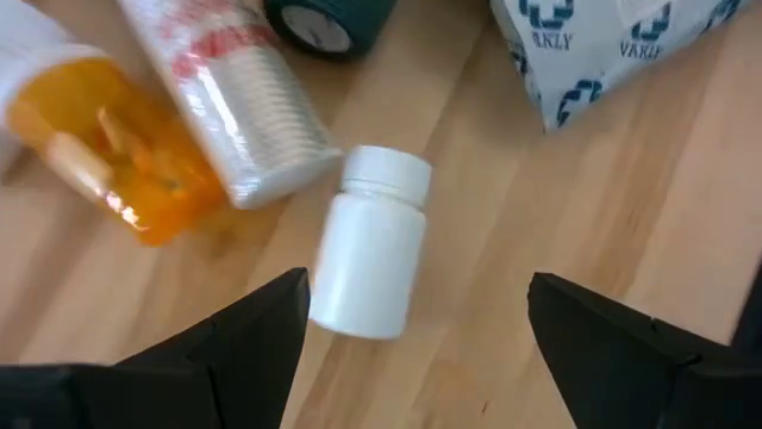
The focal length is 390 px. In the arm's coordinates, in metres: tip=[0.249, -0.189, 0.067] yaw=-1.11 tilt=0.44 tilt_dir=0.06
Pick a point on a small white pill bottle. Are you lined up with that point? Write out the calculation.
Small white pill bottle: at (370, 257)
Spot straight below the gripper: (393, 273)
Offset right in the image: about -0.009 m
Offset up in the image: about 0.005 m
Image right, in the arm's axes = (cos(yaw), sin(yaw)) = (cos(-1.11), sin(-1.11)) = (0.445, -0.896)
Image up, in the arm's axes = (-sin(yaw), cos(yaw)) = (0.896, 0.445)
Move = offset right * image right + offset up * image up = -0.009 * (0.445, -0.896) + 0.005 * (0.896, 0.445) = (0.000, 0.010) m
Goal = tip + move = (0.249, -0.189) + (0.000, 0.010) = (0.249, -0.179) m
Length of the move = sqrt(0.000^2 + 0.010^2) = 0.010 m
Lined up (within 0.02 m)? 0.010 < 0.02, so yes
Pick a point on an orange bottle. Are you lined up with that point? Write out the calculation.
Orange bottle: at (118, 142)
Spot straight below the gripper: (393, 273)
Offset right in the image: about -0.101 m
Offset up in the image: about 0.049 m
Image right, in the arm's axes = (cos(yaw), sin(yaw)) = (cos(-1.11), sin(-1.11)) = (0.445, -0.896)
Image up, in the arm's axes = (-sin(yaw), cos(yaw)) = (0.896, 0.445)
Move = offset right * image right + offset up * image up = -0.101 * (0.445, -0.896) + 0.049 * (0.896, 0.445) = (-0.001, 0.112) m
Goal = tip + move = (0.249, -0.189) + (-0.001, 0.112) = (0.248, -0.077) m
Length of the move = sqrt((-0.001)^2 + 0.112^2) = 0.112 m
Lined up (within 0.02 m)? 0.112 >= 0.02, so no
